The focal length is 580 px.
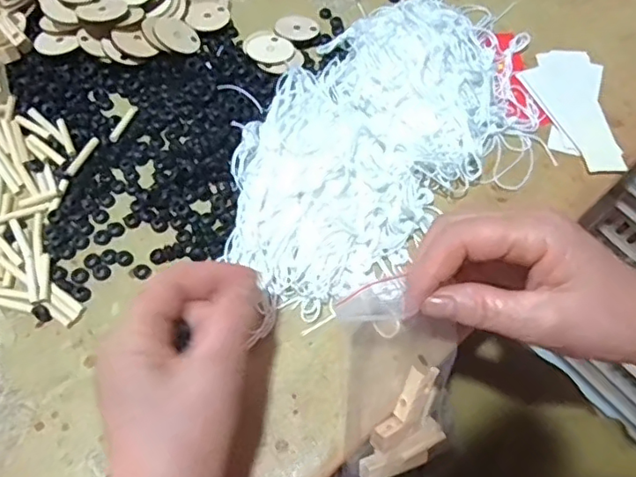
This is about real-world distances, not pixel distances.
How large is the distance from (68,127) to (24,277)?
110mm

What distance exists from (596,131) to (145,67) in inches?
12.71

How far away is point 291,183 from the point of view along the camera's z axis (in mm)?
355

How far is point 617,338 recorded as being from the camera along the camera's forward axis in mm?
270

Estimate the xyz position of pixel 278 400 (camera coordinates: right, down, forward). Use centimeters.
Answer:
(-2.2, 9.0, 32.4)

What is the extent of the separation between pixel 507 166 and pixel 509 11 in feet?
0.48

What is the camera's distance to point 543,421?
425 millimetres

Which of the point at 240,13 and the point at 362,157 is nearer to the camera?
the point at 362,157

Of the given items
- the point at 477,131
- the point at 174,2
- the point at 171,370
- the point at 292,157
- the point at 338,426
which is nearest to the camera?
the point at 171,370

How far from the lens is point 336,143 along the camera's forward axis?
0.37 metres

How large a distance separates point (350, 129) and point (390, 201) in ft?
0.18

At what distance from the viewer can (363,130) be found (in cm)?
37.1

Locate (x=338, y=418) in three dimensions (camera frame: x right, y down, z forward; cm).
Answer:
(1.1, 9.9, 31.9)

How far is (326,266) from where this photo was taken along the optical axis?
34.6cm

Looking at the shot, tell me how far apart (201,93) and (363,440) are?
10.16 inches

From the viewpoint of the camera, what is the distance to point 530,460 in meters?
0.43

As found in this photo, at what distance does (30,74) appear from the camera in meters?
0.41

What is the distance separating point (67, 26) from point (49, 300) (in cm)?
19.9

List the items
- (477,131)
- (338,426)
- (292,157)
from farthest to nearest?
(477,131) > (292,157) > (338,426)

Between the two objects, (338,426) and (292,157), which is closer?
(338,426)

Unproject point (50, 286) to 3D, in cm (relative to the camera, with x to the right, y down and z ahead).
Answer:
(-16.1, 2.9, 35.0)

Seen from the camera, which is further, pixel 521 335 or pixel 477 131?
pixel 477 131

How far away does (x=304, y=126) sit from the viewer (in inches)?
14.73
